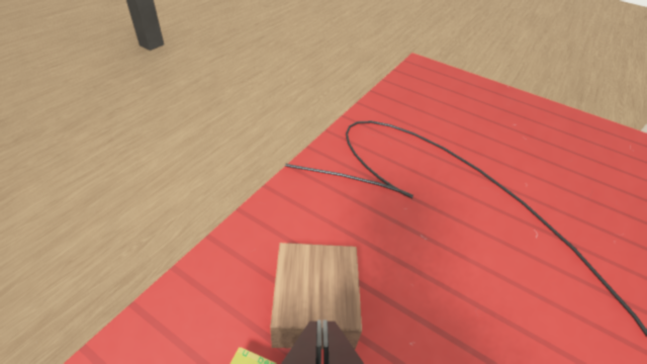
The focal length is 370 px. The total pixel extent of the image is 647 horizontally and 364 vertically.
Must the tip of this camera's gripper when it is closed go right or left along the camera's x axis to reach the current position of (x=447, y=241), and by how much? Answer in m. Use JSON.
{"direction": "right", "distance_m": 0.109}

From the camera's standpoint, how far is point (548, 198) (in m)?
0.36

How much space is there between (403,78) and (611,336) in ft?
1.19

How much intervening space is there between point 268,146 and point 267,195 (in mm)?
1233

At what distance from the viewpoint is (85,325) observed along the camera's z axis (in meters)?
0.98

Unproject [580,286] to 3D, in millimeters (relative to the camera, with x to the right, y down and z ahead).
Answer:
(208, 84, 296)

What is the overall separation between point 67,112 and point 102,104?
5.56 inches

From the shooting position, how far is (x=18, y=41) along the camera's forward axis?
78.79 inches

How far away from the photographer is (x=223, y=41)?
86.04 inches

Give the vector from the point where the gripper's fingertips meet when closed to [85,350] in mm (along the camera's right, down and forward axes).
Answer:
(-152, 52, 101)

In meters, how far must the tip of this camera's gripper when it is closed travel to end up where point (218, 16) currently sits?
2.65

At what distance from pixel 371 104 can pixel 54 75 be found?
1968 mm

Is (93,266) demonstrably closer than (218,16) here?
Yes

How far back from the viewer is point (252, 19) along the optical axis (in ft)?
7.97

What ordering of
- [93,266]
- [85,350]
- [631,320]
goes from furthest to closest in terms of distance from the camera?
[93,266], [631,320], [85,350]

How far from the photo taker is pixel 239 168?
56.73 inches

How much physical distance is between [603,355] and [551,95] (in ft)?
7.06

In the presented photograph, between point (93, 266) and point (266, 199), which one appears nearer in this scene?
point (266, 199)

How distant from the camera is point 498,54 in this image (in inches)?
92.45

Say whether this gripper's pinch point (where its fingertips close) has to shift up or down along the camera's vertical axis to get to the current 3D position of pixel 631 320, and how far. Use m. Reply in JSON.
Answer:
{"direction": "down", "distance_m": 0.050}

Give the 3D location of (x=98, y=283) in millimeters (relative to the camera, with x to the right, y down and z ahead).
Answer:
(-653, 295, 1064)

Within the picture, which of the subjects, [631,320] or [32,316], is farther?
[32,316]

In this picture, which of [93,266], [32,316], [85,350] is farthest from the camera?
[93,266]

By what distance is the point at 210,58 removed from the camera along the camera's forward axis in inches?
79.92

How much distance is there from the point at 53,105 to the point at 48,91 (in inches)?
5.08

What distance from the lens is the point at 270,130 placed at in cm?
162.0

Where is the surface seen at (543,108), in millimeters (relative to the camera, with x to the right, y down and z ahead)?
(289, -96, 482)
